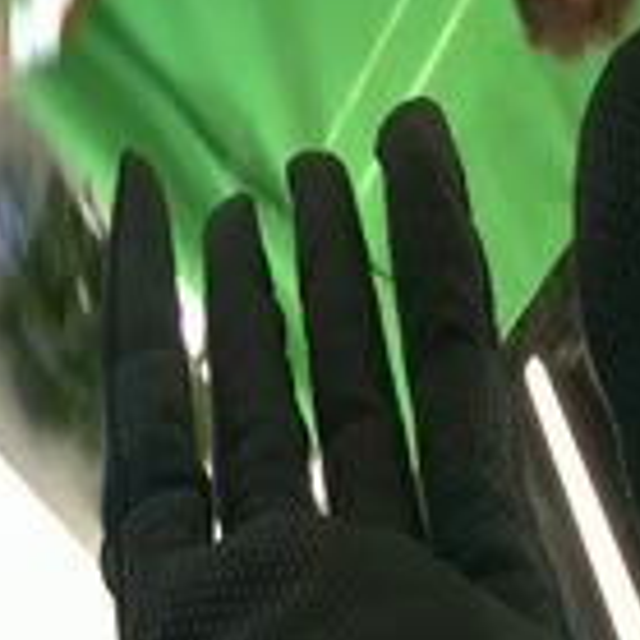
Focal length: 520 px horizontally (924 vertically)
I want to know how far the spot at <25, 324> is from the camera. I need it in metres.
2.88 metres.
Please tell me the depth of the spot at <214, 57> as seen from the camera. I need it in metres.
1.39 metres.
closer one? the spot at <287, 149> / the spot at <536, 366>
The spot at <287, 149>.
Along the viewing direction, how far away is the spot at <568, 366>, in metres?
2.72 metres.
Let me know whether the spot at <559, 425> is farther from the camera than 1.4 metres.
Yes.
distance from camera to the spot at <158, 94>, in metres?
1.43 metres.
What's the as-the-crow-flies distance from the spot at <158, 94> to the spot at <559, 425>, in metres?
1.89 metres.
I'd like to know the distance between the spot at <25, 324> and the spot at <214, 57>. I need it in metres.
2.04 metres.
